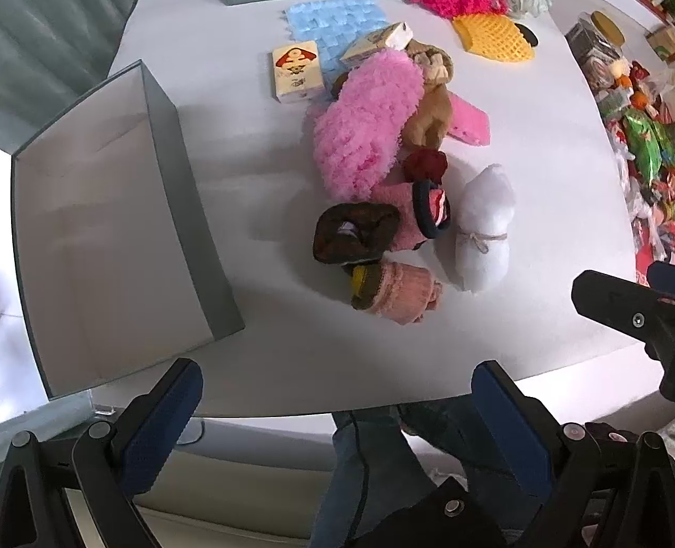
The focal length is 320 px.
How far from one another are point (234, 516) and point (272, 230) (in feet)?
1.941

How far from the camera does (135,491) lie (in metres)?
0.058

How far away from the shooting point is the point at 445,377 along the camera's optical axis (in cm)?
31.3

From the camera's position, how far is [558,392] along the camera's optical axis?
905 millimetres

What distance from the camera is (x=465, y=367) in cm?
31.4

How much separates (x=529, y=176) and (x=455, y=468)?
33.09 inches

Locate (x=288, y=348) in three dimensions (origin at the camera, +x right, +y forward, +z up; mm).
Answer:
(-48, 309, -73)

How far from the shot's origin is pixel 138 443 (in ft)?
0.214

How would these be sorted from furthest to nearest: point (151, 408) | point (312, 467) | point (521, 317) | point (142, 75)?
point (312, 467), point (521, 317), point (142, 75), point (151, 408)

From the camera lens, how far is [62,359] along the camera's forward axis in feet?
0.719

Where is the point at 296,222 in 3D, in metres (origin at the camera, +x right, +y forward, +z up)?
(-0.040, 0.317, 0.051)

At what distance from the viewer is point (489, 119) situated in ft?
1.096

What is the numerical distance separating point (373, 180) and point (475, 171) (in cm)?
13.7

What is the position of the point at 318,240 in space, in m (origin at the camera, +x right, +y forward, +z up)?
(-0.016, 0.259, 0.027)

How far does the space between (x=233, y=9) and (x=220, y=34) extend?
5.8 cm

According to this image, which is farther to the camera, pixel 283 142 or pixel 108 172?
pixel 283 142

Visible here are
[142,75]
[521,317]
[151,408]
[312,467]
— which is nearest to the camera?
[151,408]

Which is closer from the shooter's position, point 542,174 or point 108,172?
point 108,172

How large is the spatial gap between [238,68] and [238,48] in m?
0.038

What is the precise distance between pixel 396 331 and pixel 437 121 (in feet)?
0.691

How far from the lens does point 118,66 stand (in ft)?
1.051

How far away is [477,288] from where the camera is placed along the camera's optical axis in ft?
0.967
